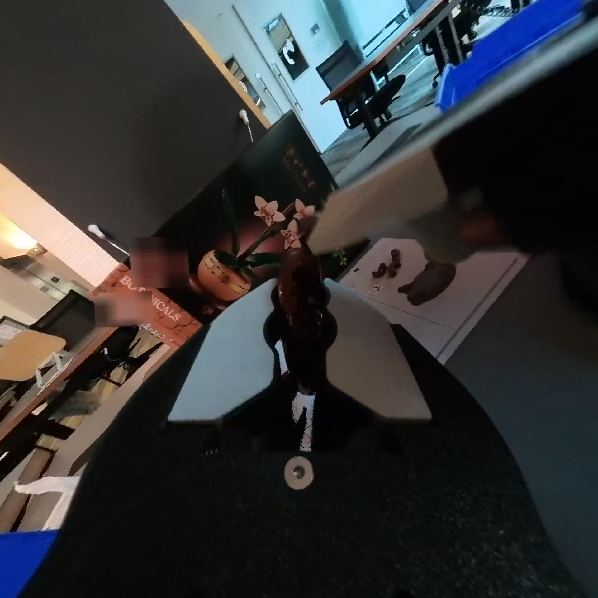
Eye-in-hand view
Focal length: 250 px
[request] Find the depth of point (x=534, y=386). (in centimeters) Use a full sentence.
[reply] From where the picture was taken, point (x=534, y=386) is about 14.5 cm away.
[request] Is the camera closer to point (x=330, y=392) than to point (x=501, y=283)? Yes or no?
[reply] Yes.
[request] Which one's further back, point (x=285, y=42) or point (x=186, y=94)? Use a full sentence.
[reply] Out of point (x=285, y=42) and point (x=186, y=94), the one further from the camera is point (x=285, y=42).
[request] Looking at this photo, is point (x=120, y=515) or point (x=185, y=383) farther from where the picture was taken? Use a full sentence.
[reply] Of point (x=120, y=515) and point (x=185, y=383), the more remote from the camera is point (x=185, y=383).
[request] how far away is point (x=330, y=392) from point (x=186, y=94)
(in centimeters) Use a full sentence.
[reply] In the real scene, point (x=186, y=94) and point (x=330, y=392) are separated by 43.7 cm, point to point.
